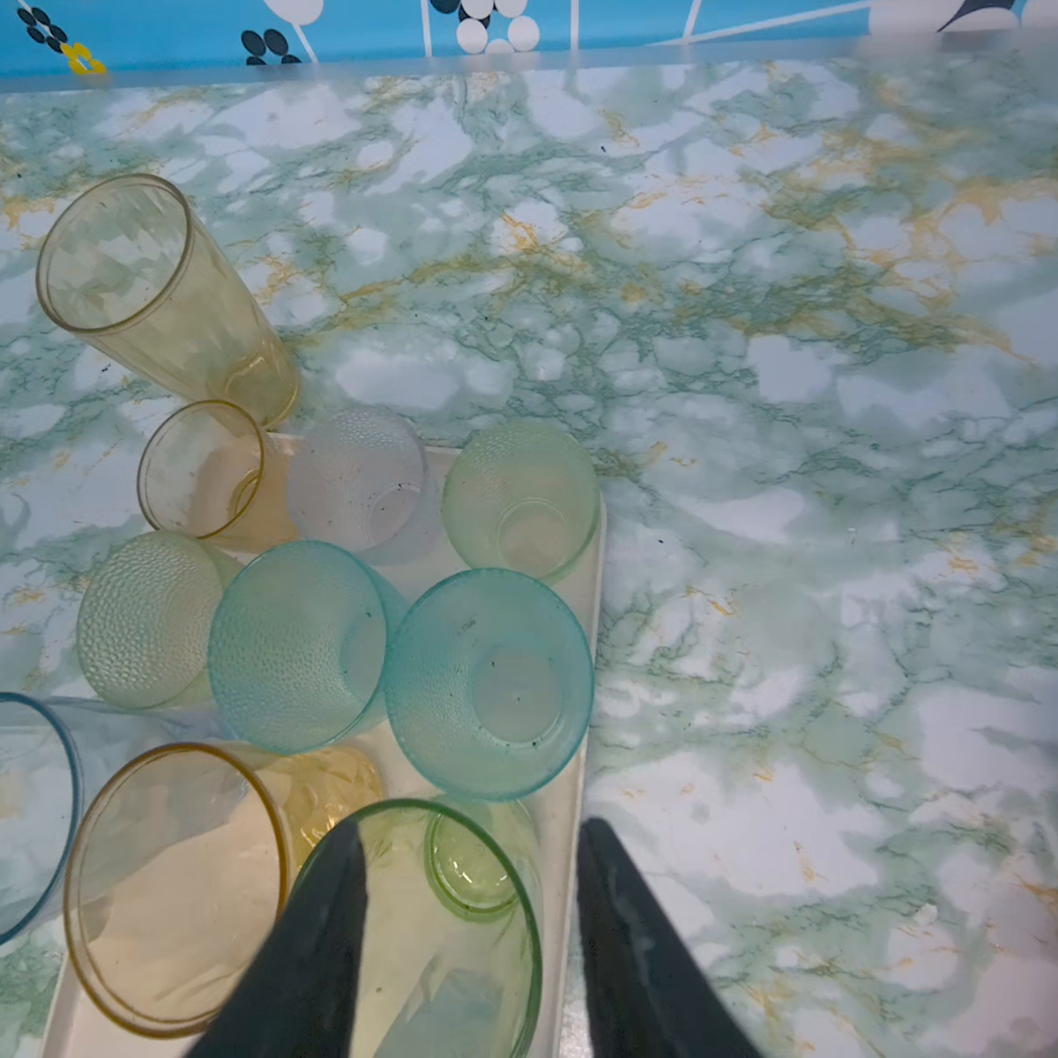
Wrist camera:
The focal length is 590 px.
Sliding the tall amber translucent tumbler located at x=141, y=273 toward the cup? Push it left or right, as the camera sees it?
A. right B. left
A. right
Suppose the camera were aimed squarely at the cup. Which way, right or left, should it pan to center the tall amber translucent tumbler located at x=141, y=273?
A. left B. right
A. left
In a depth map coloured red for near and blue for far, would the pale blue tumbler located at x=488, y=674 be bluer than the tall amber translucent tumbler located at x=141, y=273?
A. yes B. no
B. no
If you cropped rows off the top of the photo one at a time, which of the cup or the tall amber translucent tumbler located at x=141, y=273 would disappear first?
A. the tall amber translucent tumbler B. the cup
A. the tall amber translucent tumbler
